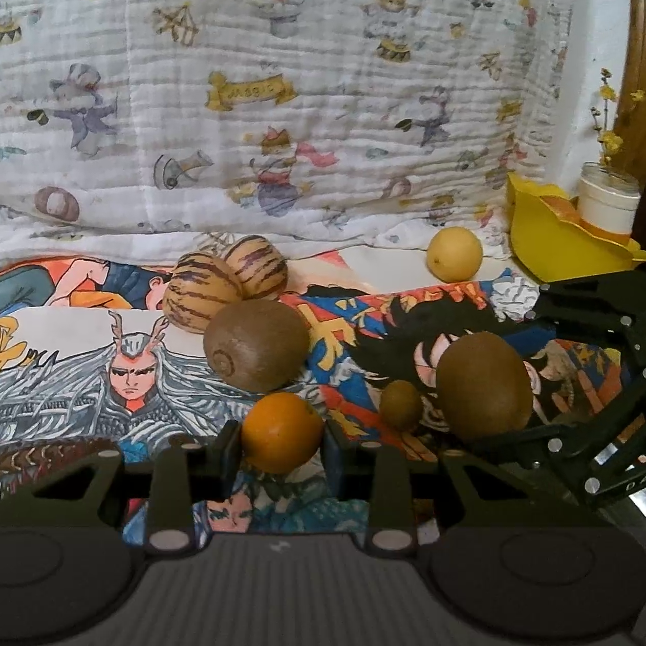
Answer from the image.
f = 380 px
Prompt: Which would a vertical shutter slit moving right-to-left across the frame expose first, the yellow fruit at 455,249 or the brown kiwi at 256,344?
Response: the yellow fruit

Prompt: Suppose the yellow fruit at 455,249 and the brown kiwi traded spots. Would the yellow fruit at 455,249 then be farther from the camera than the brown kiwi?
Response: no

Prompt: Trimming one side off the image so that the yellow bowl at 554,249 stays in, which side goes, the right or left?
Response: left

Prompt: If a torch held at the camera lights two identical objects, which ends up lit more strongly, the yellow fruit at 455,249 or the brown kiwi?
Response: the brown kiwi

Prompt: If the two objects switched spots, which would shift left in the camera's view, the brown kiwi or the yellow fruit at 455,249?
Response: the yellow fruit

